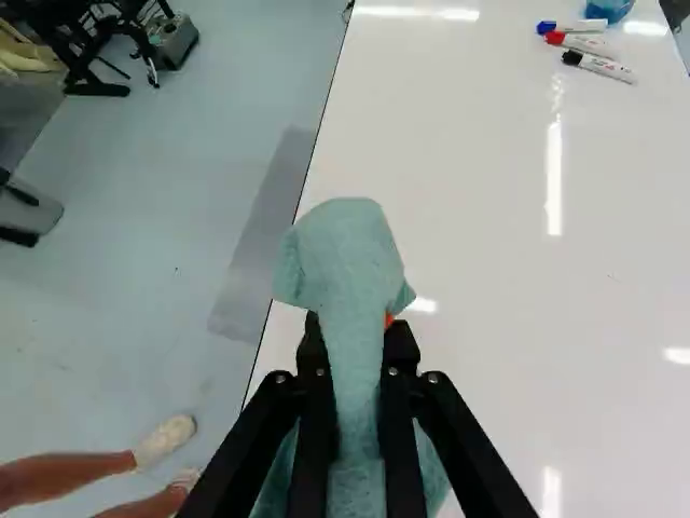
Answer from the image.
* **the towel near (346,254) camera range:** 0.17 m.
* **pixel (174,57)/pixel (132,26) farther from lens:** Pixel (174,57).
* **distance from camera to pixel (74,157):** 1.56 m.
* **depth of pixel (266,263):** 1.20 m.
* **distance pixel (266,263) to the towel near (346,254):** 1.11 m.
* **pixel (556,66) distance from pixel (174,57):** 2.24 m.
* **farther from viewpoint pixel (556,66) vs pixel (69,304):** Pixel (69,304).
